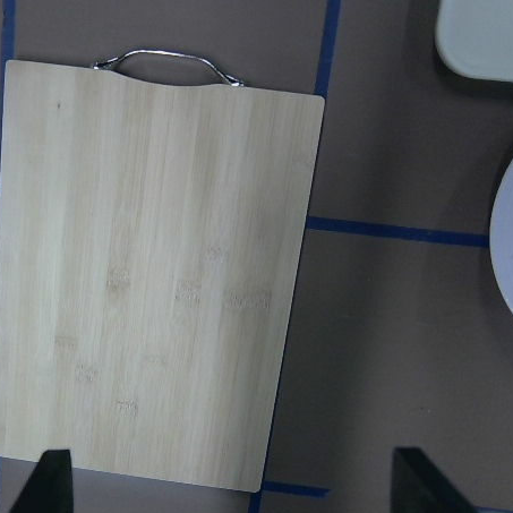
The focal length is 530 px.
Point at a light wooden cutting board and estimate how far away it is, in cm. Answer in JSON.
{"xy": [150, 272], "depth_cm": 42.5}
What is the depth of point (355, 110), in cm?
39.7
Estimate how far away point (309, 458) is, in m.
0.46
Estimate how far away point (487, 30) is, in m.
0.38
